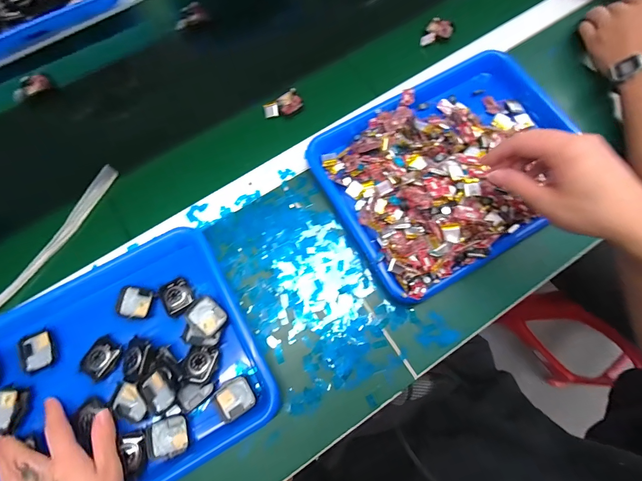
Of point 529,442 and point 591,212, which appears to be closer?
point 591,212

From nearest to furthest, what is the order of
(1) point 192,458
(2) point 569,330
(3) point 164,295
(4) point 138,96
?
(1) point 192,458 → (3) point 164,295 → (4) point 138,96 → (2) point 569,330

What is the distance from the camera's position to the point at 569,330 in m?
1.257

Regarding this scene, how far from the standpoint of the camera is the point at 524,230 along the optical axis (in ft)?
1.262

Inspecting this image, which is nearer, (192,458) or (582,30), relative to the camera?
(192,458)

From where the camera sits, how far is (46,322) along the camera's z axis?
1.238 feet

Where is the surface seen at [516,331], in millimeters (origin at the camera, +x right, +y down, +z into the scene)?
(573, 266, 919)

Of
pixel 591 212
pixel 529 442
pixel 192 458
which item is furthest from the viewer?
pixel 192 458

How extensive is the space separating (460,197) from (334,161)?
6.50 inches

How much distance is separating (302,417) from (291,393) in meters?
0.028

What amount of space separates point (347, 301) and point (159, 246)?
0.242 meters

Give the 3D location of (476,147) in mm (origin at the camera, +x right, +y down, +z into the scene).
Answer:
(206, -123, 416)

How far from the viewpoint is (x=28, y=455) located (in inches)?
12.34

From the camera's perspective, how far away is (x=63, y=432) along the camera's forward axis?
31.9 cm

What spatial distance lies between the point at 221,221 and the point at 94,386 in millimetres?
238

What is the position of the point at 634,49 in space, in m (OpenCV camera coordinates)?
(0.422, -0.257, 0.423)

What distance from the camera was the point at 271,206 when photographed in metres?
0.425

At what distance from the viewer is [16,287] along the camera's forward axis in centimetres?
39.1

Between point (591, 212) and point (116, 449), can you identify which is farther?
point (116, 449)

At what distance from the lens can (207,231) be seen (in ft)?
1.352

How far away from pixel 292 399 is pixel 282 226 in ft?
0.688

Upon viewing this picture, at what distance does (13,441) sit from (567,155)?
60.2 centimetres

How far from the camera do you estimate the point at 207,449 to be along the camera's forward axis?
330mm
